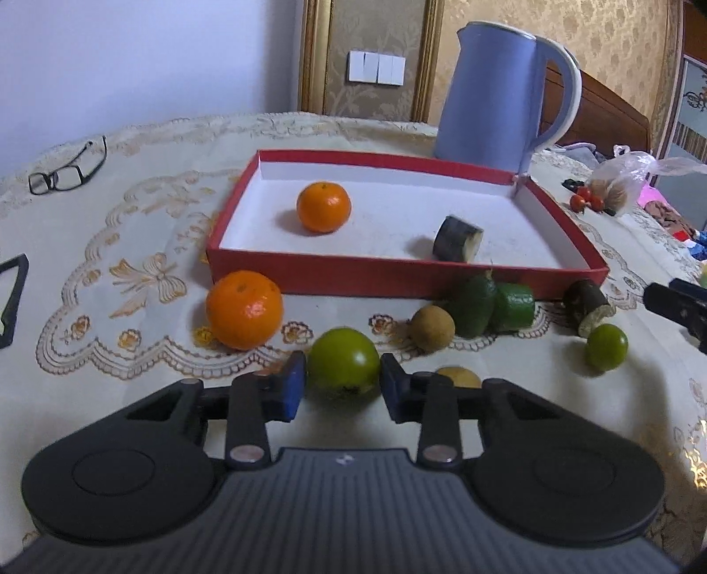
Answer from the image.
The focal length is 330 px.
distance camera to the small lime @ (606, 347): 17 cm
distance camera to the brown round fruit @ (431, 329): 17 cm
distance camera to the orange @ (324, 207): 25 cm
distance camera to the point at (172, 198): 30 cm
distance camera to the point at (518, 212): 34 cm
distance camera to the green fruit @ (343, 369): 14 cm
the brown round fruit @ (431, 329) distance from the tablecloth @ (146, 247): 22 cm
